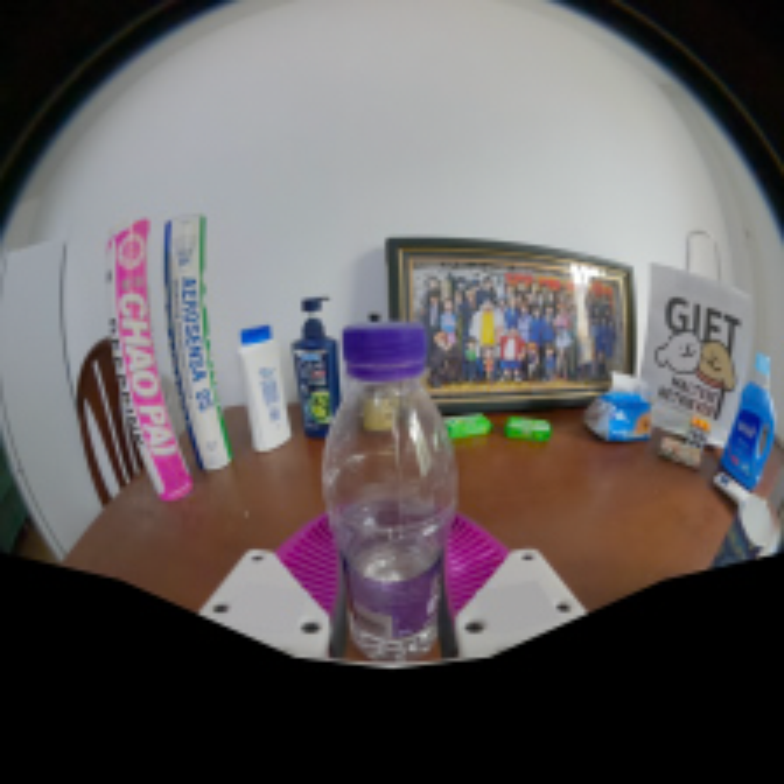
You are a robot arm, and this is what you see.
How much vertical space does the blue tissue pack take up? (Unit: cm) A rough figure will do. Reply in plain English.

Its top is 8 centimetres up.

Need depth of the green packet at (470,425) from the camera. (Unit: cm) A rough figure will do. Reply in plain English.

It's 51 centimetres away.

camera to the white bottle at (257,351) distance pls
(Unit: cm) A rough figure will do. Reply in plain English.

Estimated at 43 centimetres.

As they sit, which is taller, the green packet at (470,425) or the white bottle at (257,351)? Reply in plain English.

The white bottle is taller.

